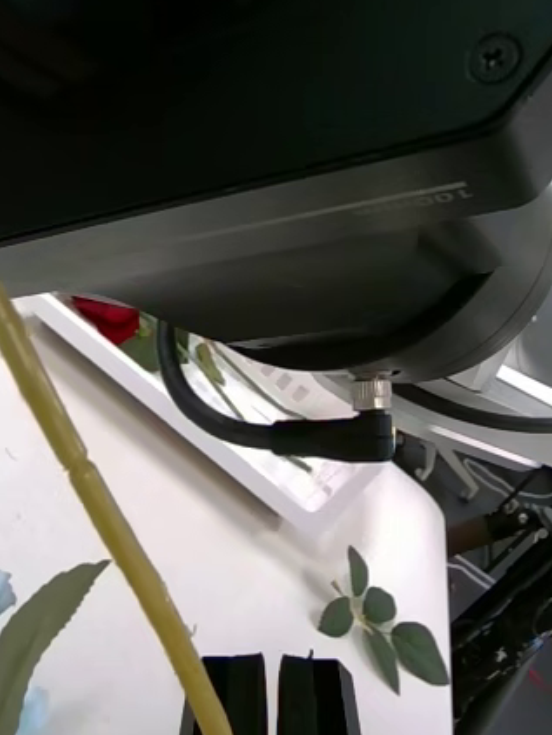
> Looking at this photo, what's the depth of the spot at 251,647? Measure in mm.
It's roughly 484 mm from the lens.
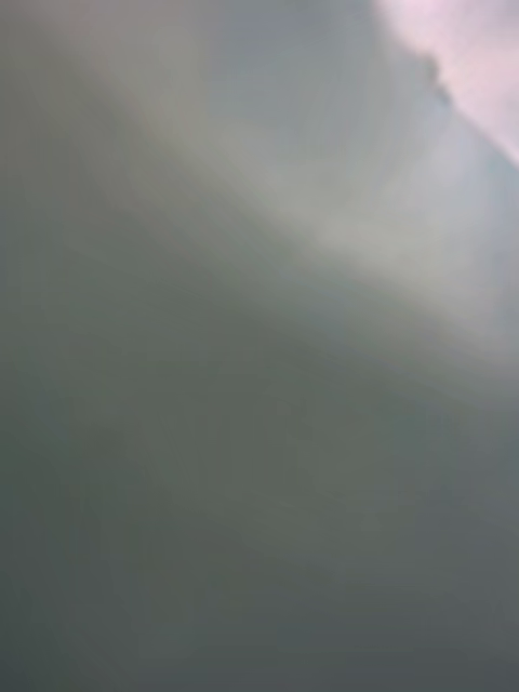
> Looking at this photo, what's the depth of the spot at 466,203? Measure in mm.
It's roughly 288 mm from the lens.
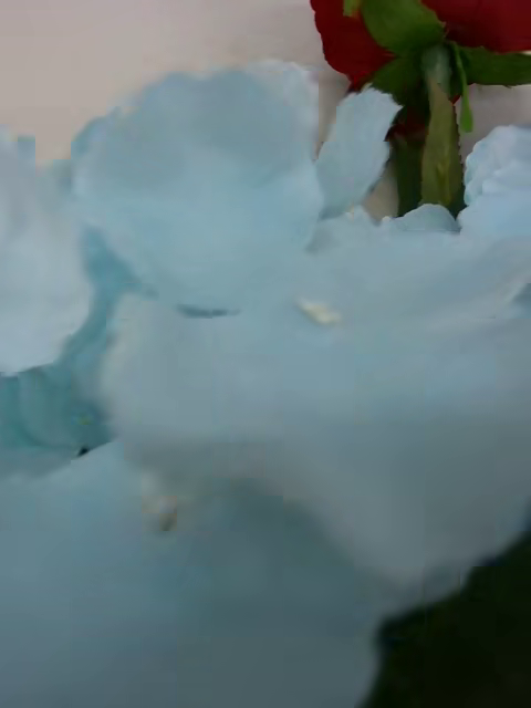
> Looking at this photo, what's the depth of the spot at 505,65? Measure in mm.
It's roughly 137 mm from the lens.
